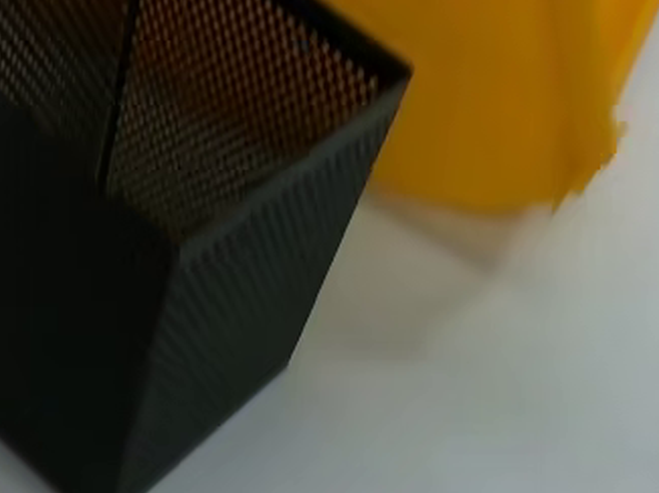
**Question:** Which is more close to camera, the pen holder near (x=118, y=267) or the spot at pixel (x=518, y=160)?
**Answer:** pen holder near (x=118, y=267)

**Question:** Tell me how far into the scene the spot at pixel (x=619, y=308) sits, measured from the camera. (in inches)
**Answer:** 14.8

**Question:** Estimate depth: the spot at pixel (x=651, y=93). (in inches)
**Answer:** 17.6

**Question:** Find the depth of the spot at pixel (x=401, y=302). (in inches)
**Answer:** 13.9

